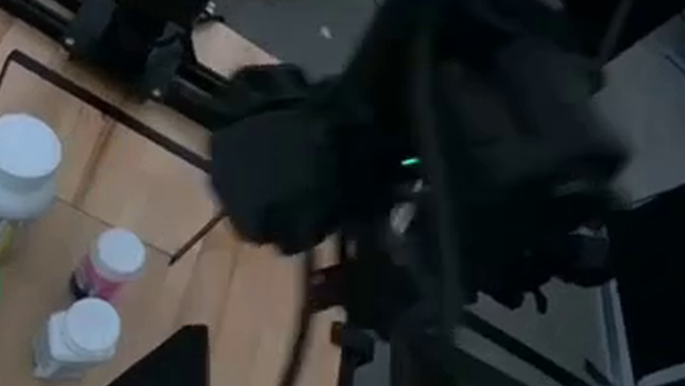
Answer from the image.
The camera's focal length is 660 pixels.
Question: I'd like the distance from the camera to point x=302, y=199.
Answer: about 11.9 inches

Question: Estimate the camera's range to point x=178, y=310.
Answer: about 25.0 inches

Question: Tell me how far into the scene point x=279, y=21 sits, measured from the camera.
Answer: about 105.2 inches

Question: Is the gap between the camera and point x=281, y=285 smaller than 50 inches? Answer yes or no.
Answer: yes

